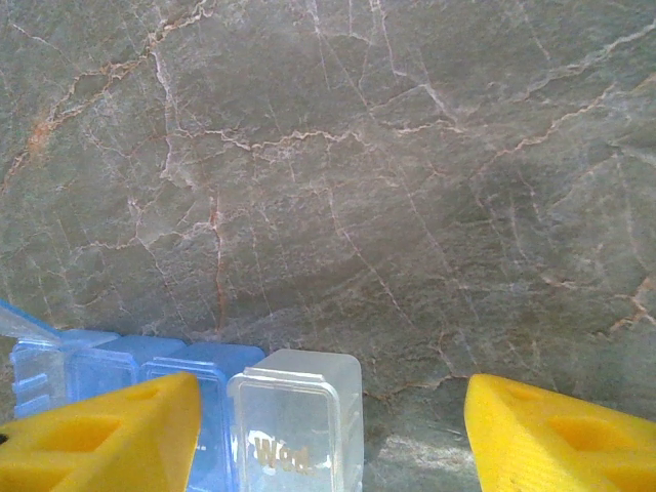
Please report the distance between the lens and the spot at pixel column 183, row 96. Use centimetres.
roughly 12.3 cm

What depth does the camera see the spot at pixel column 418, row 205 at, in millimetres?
roughly 99 mm

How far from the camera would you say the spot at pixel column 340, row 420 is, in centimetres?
roughly 8.8 cm

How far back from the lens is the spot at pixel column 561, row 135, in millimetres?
roughly 87 mm

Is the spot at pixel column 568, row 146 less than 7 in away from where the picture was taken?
yes

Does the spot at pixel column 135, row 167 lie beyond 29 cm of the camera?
no

